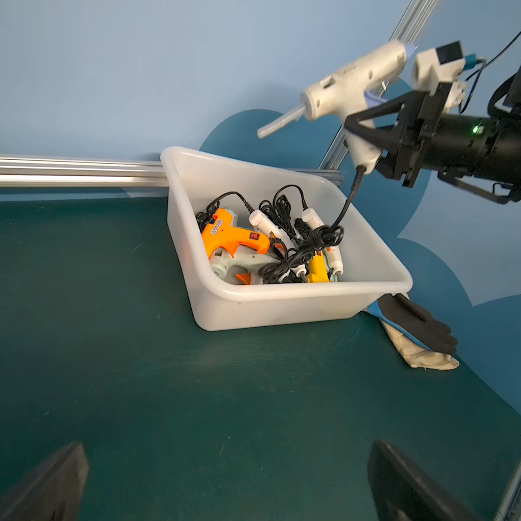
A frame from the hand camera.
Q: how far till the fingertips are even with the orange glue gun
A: approx. 37.0 cm
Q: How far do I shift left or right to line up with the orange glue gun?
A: 1.3 cm to the left
